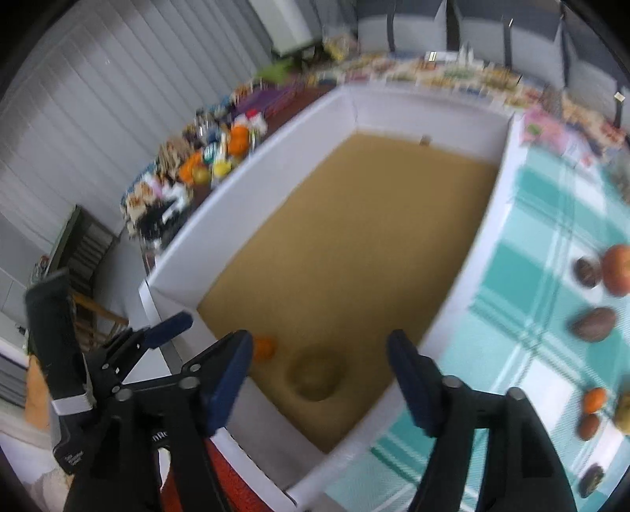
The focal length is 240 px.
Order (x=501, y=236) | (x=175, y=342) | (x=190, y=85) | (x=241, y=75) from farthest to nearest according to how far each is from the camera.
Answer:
(x=241, y=75), (x=190, y=85), (x=501, y=236), (x=175, y=342)

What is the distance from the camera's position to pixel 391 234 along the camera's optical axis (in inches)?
10.92

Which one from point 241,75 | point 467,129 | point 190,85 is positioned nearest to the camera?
point 467,129

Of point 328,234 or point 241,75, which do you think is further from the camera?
point 241,75

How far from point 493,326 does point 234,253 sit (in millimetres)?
349

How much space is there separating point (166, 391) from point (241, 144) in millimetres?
653

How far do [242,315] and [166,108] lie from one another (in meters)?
2.880

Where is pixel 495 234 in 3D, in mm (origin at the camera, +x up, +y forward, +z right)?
(26, 137, 125)

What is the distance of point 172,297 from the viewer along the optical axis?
11.61 inches

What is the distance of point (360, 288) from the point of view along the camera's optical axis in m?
0.260

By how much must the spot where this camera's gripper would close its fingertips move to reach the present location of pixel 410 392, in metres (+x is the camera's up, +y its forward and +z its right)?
(-0.010, -0.050, 0.034)

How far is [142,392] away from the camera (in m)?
0.062

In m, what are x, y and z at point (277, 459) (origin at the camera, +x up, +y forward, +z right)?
(-0.148, 0.146, -0.032)

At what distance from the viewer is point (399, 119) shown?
33.6cm

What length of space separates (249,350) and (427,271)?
204 millimetres

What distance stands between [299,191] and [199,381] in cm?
34.4

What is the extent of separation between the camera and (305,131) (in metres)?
0.334

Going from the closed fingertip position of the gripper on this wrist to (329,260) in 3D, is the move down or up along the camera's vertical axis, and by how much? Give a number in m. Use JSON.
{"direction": "up", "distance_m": 0.049}

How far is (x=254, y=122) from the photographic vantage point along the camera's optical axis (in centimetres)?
69.2

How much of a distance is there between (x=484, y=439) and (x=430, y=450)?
0.054 m

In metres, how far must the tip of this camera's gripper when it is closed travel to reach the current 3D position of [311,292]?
0.150

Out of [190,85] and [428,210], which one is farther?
[190,85]

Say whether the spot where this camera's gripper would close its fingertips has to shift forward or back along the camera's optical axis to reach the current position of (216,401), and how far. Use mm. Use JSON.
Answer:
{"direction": "back", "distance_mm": 64}

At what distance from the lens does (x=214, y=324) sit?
30.6 centimetres

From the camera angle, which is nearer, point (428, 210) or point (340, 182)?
point (428, 210)

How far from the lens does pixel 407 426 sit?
181 millimetres

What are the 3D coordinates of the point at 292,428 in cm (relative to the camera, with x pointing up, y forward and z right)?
(-15.9, 20.8, -2.6)
